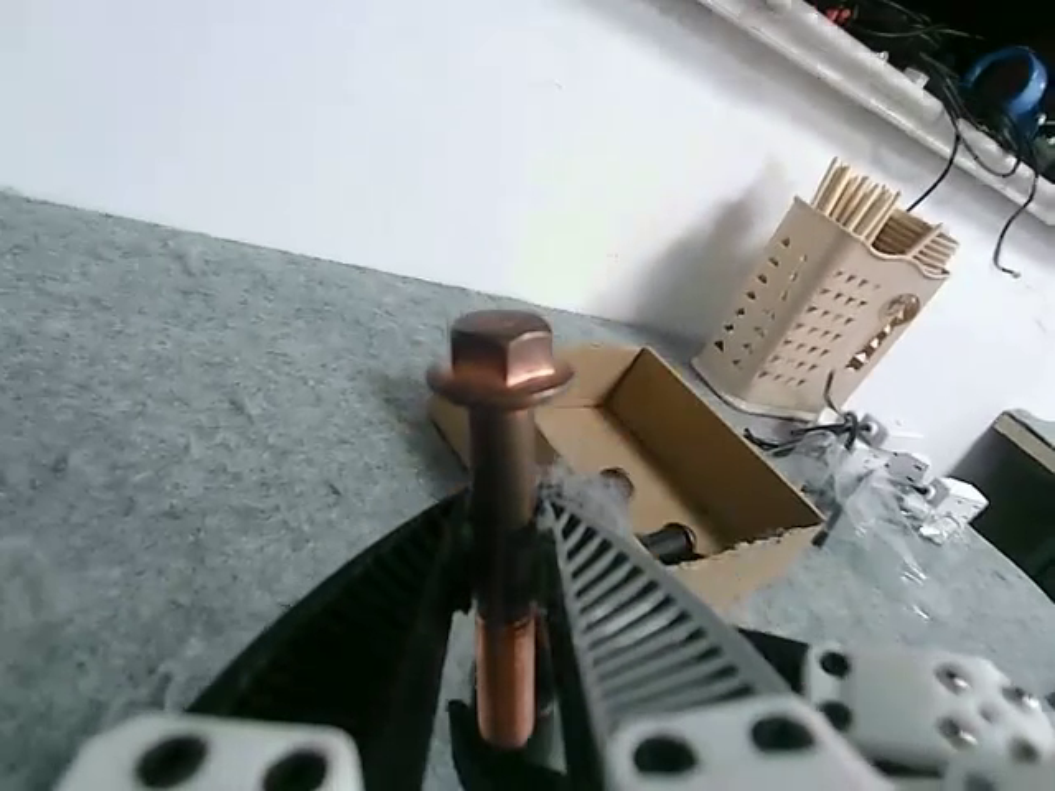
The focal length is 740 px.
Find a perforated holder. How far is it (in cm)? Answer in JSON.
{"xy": [834, 287], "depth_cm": 58.0}
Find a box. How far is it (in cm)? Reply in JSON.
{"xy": [749, 554], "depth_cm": 34.2}
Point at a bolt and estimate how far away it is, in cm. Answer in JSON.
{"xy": [500, 496], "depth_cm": 10.8}
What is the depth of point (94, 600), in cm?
22.6
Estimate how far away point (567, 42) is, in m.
0.47
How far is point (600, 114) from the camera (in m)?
0.52
